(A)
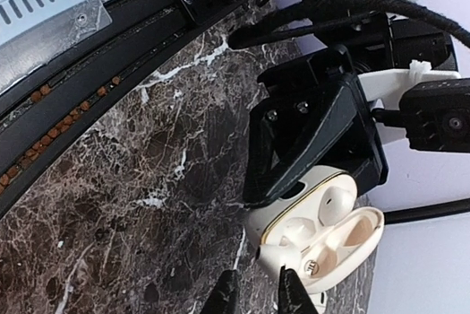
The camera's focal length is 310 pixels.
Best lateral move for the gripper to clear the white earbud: left.
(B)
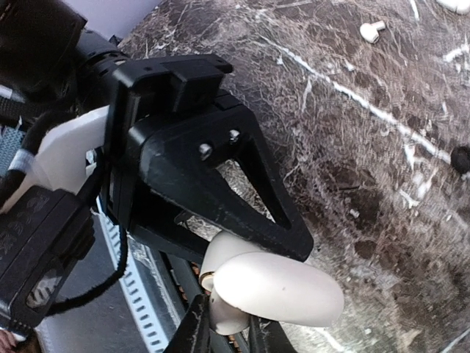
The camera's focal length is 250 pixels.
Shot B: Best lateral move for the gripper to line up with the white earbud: right.
